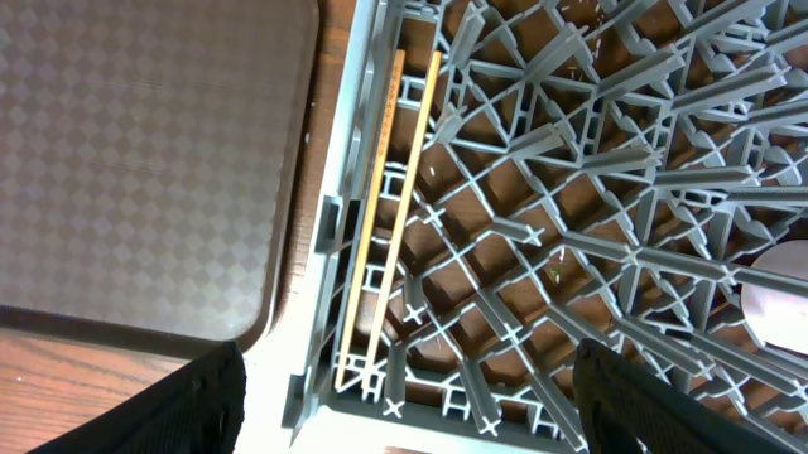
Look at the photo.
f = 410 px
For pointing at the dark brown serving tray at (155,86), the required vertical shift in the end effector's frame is up.
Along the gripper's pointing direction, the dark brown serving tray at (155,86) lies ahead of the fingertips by 0.242 m.
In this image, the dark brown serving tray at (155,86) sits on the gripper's left.
